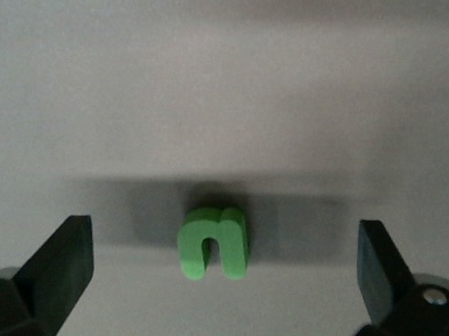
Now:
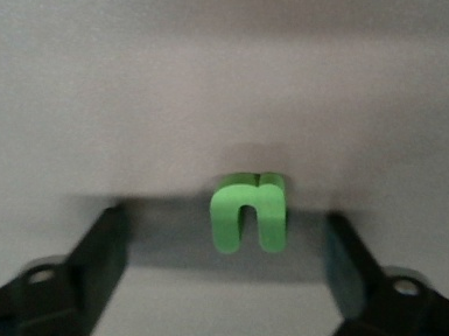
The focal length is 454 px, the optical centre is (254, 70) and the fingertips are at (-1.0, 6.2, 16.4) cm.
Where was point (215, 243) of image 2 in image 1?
[183, 269]
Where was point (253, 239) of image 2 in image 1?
[217, 267]
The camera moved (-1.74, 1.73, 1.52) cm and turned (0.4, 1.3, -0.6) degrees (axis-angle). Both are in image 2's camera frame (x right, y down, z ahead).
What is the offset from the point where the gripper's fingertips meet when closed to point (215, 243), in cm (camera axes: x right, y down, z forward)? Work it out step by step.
In image 1: (183, 269)
Lens distortion: small
Without the rotation = (183, 269) rotated by (-0.4, -1.3, 0.6) degrees = (170, 273)
Parallax in x = 170 - 215 = -45 px
Pixels from centre = 170 - 254 = -84 px
Depth = (focal length · move right - pixels from centre · move ahead) / parallax = (454 · (-1.74) - (-84) · 1.52) / (-45) = (-789.96 - (-127.68)) / (-45) = -662.28 / (-45) = 14.7 cm
Right of the camera = (x - centre x) · depth / focal length = (215 - 254) · 14.7 / 454 = -1.3 cm
Down from the camera = (y - centre y) · depth / focal length = (243 - 70) · 14.7 / 454 = 5.6 cm
From the fingertips = (right, down, depth) - fingertips = (-1.3, 5.6, 14.7) - (-1.0, 6.2, 16.4) = (-0.3, -0.6, -1.7) cm
Between the fingers? yes
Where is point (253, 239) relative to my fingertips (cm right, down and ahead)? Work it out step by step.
In image 1: (217, 267)
Lens distortion: small
Without the rotation = (217, 267) rotated by (-0.4, -1.3, 0.6) degrees = (204, 271)
Parallax in x = 204 - 253 = -49 px
Pixels from centre = 204 - 254 = -50 px
Depth = (focal length · move right - pixels from centre · move ahead) / parallax = (454 · (-1.74) - (-50) · 1.52) / (-49) = (-789.96 - (-76)) / (-49) = -713.96 / (-49) = 14.6 cm
Right of the camera = (x - centre x) · depth / focal length = (253 - 254) · 14.6 / 454 = 0.0 cm
Down from the camera = (y - centre y) · depth / focal length = (239 - 70) · 14.6 / 454 = 5.4 cm
From the fingertips = (right, down, depth) - fingertips = (0.0, 5.4, 14.6) - (-1.0, 6.2, 16.4) = (1.0, -0.8, -1.8) cm
Between the fingers? yes
